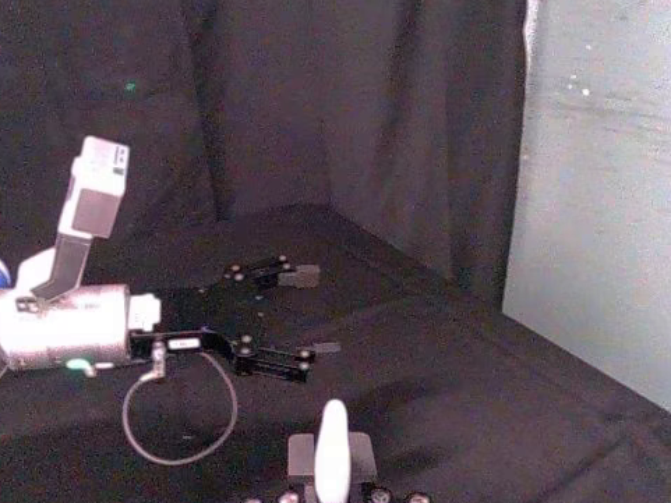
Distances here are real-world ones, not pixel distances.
- distance the spot at (20,102) to the spot at (338,291): 18.5 inches
- greater camera distance (the spot at (600,427), the spot at (115,183)): The spot at (600,427)
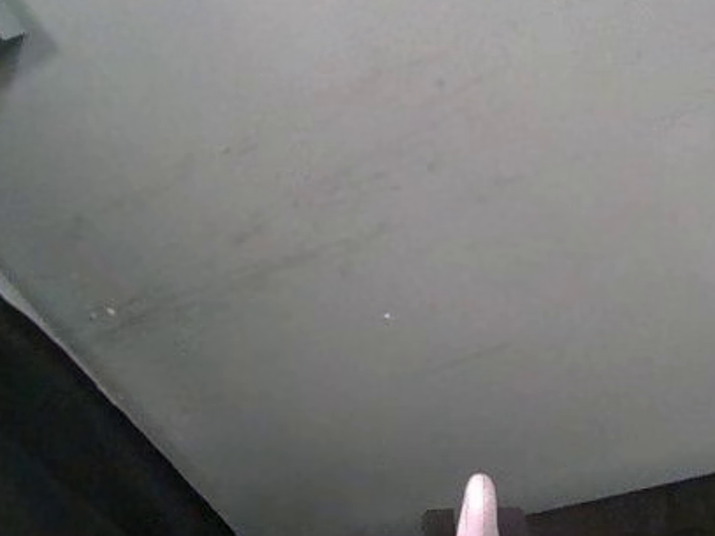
- distance the spot at (315,484) to the spot at (169,528): 8.2 inches
- greater camera distance (the spot at (169,528), the spot at (199,41)): The spot at (169,528)
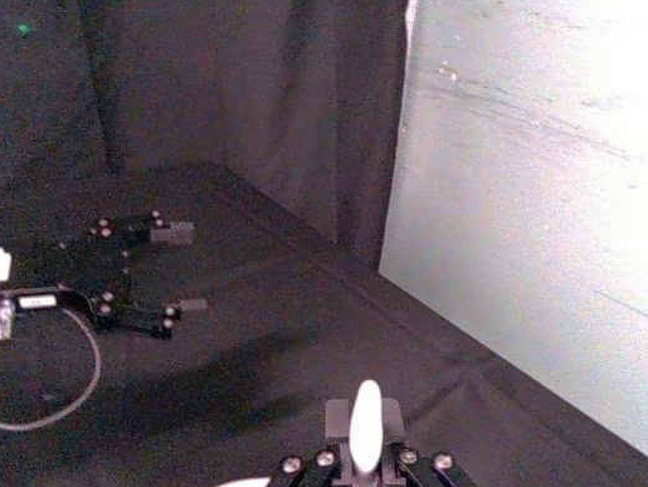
- distance the spot at (93,229) to the spot at (151,188): 15.5 inches
- greater camera distance (the spot at (609,92), the spot at (122,437)): The spot at (609,92)
